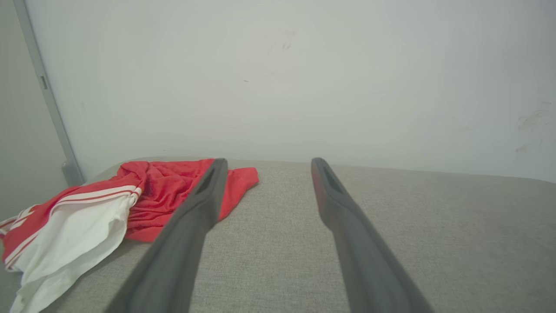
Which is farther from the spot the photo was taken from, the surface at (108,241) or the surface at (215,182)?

the surface at (108,241)

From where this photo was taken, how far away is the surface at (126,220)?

25.0 centimetres

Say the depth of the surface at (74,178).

73.8 centimetres

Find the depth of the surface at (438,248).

27.3 centimetres

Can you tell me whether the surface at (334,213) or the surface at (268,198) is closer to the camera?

the surface at (334,213)

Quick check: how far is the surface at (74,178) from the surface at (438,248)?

104.7 centimetres

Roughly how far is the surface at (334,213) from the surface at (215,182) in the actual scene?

4.9 centimetres

